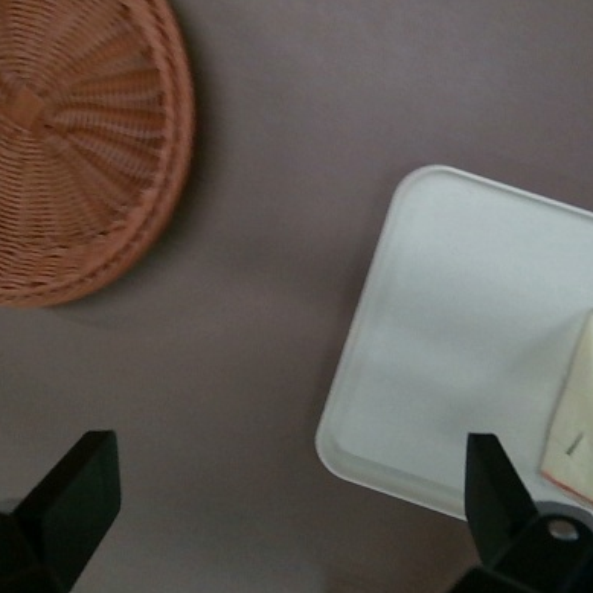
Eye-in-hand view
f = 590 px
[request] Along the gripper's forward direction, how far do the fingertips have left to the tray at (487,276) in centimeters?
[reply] 28.7 centimeters from the fingertips.
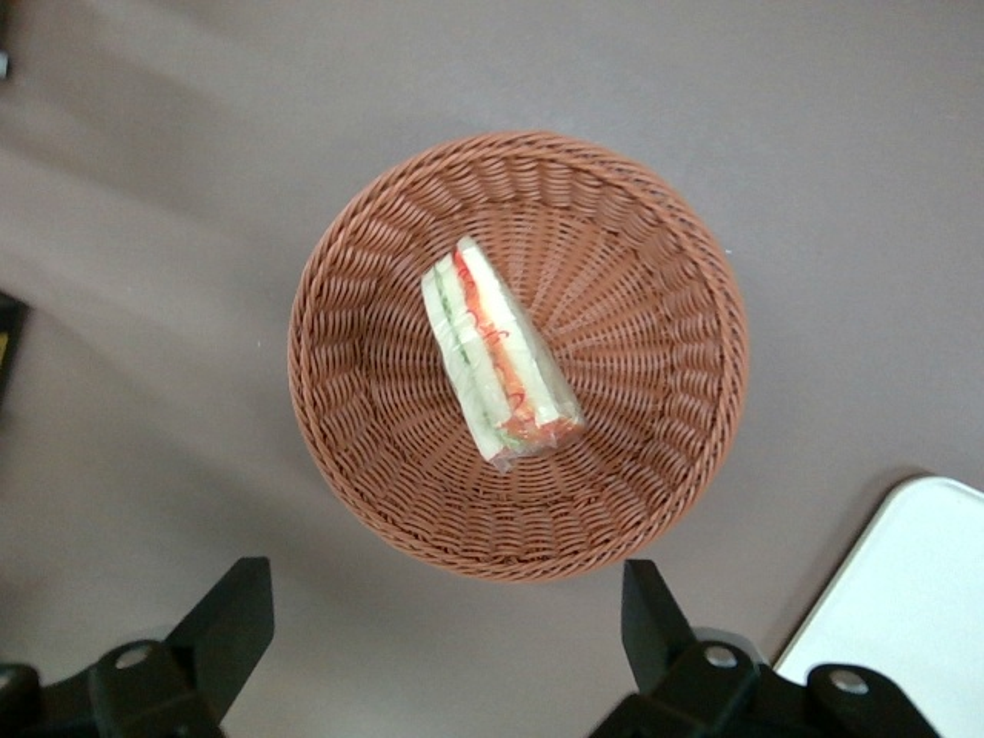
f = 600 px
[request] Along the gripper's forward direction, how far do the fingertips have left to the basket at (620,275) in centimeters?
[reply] 25.5 centimeters from the fingertips.
